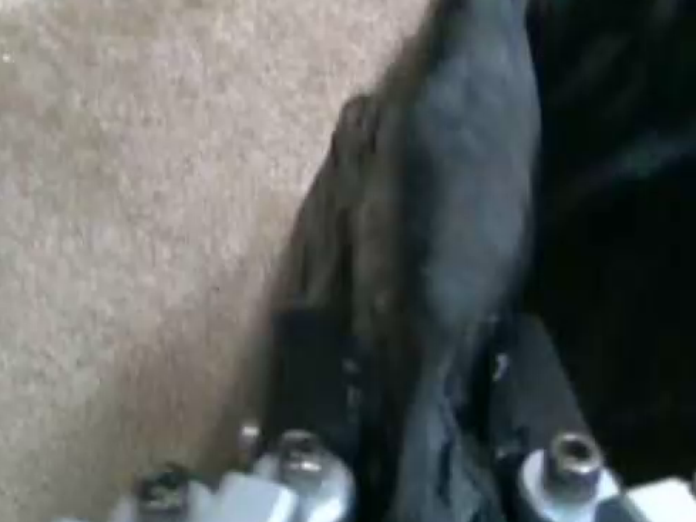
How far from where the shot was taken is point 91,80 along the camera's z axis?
16.08 inches

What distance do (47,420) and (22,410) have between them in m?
0.012

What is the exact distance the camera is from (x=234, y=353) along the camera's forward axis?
0.406 metres

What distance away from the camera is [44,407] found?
1.070ft

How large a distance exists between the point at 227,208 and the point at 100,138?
3.26 inches

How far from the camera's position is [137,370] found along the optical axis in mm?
363

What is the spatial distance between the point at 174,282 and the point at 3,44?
0.438ft

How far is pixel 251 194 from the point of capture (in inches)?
18.04

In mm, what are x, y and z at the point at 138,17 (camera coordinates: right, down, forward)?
(-134, -117, 448)

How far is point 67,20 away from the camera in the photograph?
1.350ft

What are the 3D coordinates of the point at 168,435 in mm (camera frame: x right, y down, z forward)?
(-94, 69, 362)

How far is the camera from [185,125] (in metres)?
0.442

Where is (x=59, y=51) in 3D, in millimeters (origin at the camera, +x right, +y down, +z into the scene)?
(-166, -90, 400)

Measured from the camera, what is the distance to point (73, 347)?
13.58 inches

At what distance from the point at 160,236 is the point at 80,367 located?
3.18 inches

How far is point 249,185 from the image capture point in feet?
1.508
